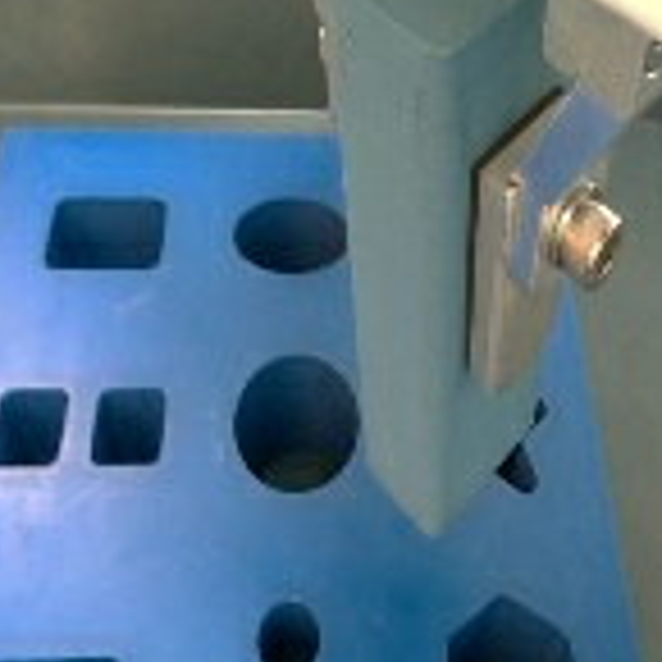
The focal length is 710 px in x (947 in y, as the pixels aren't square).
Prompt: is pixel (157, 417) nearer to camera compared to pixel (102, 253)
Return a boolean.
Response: True

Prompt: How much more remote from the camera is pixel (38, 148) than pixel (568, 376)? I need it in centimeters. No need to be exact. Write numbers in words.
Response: Five centimetres.

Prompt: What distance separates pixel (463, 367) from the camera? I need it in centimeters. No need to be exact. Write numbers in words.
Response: Fifteen centimetres.

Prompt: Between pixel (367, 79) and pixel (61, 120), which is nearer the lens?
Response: Pixel (367, 79).

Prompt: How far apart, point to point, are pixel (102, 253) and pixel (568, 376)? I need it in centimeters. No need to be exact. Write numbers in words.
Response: Nineteen centimetres.

